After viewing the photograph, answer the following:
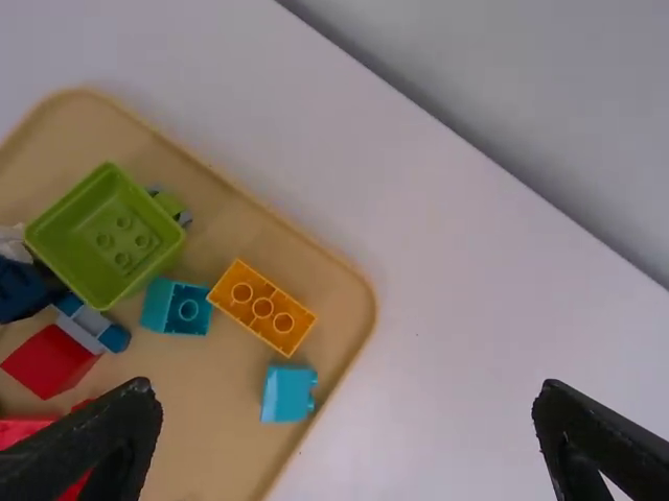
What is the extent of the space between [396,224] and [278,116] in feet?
0.384

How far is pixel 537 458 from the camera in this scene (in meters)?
0.300

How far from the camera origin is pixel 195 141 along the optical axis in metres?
0.287

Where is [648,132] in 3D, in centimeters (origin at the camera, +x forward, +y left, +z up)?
(24.5, -18.5, 7.4)

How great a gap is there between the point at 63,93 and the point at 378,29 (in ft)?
0.736

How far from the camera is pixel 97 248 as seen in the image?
9.89 inches

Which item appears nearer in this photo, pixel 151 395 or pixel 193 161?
pixel 151 395

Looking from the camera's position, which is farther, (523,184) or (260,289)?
(523,184)

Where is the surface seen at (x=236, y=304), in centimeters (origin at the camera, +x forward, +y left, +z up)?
(26.0, 6.8, -3.2)

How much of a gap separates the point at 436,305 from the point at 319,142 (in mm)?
147

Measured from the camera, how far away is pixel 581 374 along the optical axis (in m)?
0.310

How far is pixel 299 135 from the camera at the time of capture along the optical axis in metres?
0.297

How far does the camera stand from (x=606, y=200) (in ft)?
1.036

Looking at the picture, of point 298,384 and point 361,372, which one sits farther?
point 361,372

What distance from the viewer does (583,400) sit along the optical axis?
0.078 m

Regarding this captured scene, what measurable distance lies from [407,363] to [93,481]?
0.235 metres

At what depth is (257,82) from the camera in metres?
0.297

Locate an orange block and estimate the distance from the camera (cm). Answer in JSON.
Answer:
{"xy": [262, 308], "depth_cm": 26.2}
